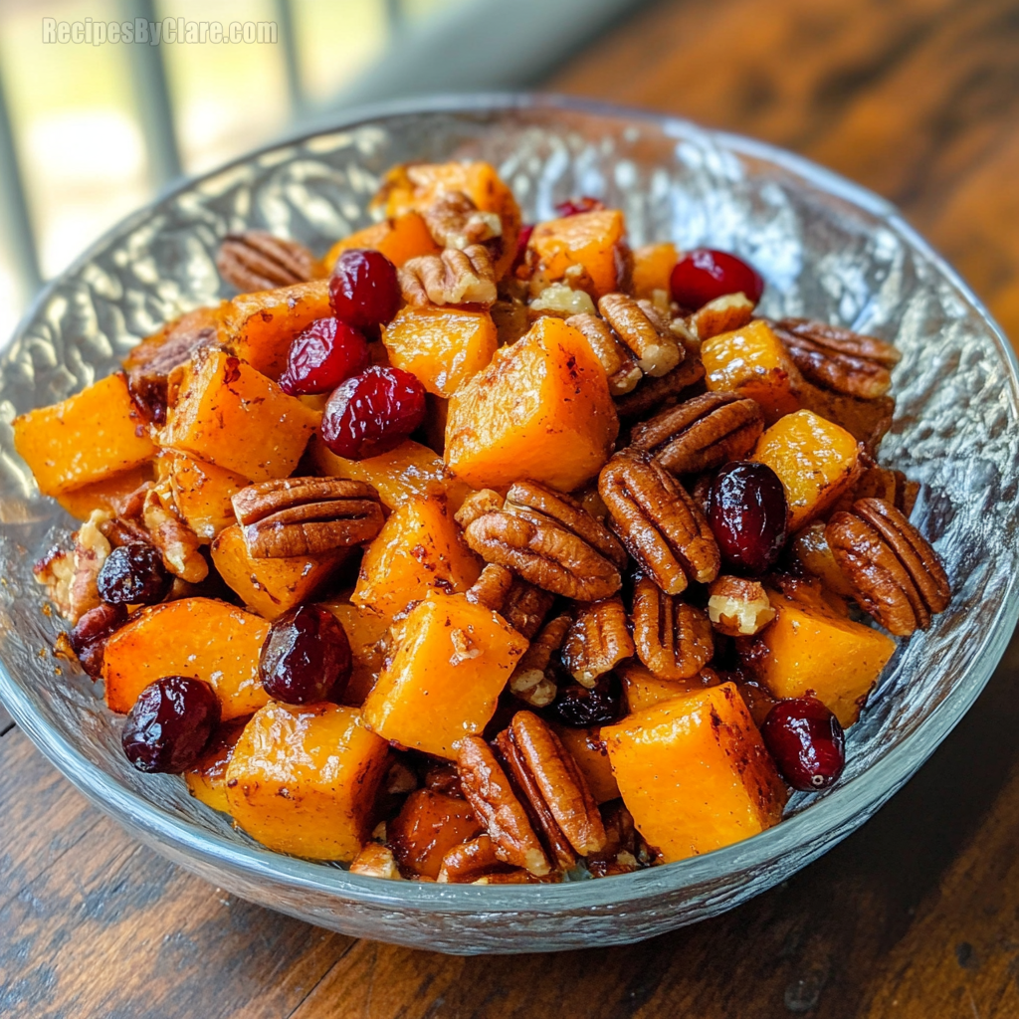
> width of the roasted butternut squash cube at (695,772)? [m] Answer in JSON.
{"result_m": 0.029}
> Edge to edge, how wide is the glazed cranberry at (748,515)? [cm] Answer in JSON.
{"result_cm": 1.5}
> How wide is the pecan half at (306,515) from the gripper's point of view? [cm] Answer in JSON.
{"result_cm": 1.4}
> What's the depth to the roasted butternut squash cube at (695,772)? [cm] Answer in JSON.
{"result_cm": 31.5}
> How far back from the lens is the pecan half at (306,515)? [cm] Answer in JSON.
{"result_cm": 33.7}
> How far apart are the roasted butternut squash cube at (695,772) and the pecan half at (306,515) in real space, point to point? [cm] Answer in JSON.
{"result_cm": 8.6}
